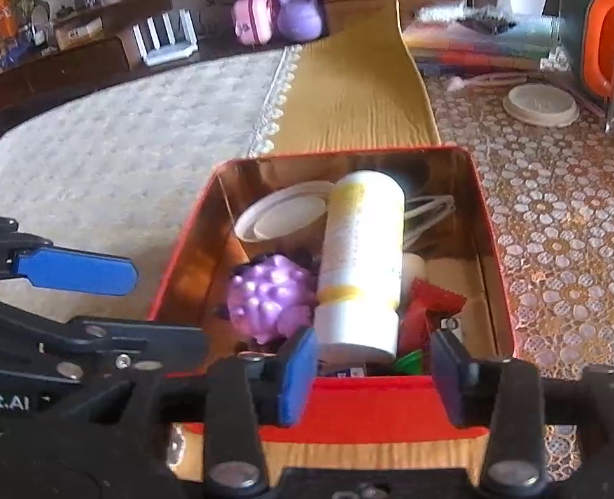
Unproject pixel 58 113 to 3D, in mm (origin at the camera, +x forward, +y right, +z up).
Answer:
(701, -430, 221)

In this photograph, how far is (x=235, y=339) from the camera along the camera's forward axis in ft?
0.99

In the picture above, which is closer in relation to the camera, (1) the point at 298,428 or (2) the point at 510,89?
(1) the point at 298,428

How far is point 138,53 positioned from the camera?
1.79 m

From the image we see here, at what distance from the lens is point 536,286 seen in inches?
11.29

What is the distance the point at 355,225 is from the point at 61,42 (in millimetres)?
2047

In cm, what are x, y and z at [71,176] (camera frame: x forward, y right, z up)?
(52.0, -28.8, 8.3)

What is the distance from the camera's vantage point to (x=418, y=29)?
543 millimetres

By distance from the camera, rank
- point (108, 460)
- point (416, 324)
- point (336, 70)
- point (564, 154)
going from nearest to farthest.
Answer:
point (108, 460) → point (416, 324) → point (564, 154) → point (336, 70)

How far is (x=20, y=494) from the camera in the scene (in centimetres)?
4.9

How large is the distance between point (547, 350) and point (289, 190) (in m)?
0.21

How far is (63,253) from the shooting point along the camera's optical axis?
0.618 ft

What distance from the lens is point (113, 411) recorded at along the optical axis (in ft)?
0.27

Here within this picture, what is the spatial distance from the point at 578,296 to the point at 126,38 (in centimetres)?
193.2

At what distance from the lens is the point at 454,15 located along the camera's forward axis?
540 mm

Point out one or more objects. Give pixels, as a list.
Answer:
- lace tablecloth [609, 265]

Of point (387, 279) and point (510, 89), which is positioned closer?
point (387, 279)

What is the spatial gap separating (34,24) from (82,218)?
7.265 ft
